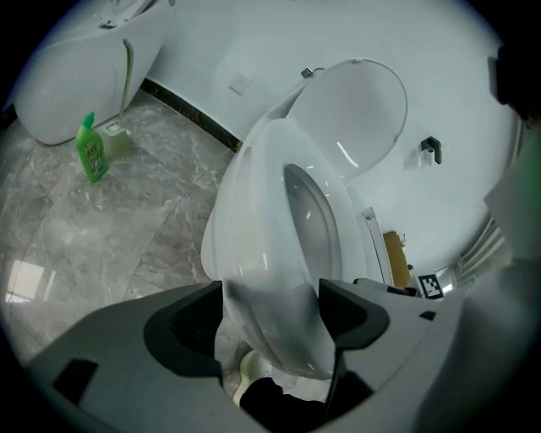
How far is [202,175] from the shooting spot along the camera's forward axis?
1.800 feet

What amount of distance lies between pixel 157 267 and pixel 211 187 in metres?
0.40

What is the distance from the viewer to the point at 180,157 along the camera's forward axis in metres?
0.49

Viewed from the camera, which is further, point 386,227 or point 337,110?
point 386,227

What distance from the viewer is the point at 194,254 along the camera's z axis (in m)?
0.41

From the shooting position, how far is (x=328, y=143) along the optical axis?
34.7 centimetres

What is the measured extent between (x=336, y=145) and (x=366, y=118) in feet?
0.45

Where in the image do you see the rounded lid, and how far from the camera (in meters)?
(355, 110), 0.271 meters

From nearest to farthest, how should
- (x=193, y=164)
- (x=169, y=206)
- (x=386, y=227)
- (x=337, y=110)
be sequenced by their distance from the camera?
(x=337, y=110), (x=169, y=206), (x=193, y=164), (x=386, y=227)

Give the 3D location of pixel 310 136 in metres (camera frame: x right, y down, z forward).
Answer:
(0.115, -0.241, 0.332)

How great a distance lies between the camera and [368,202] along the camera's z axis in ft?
2.87

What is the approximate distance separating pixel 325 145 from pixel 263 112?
17.79 inches

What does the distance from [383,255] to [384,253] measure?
0.58 inches

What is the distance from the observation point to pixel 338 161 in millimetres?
382

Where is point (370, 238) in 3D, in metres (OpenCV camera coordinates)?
(0.595, 0.123, 0.651)

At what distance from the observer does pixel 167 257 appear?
0.34m

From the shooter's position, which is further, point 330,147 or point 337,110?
point 330,147

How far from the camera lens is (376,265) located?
556mm
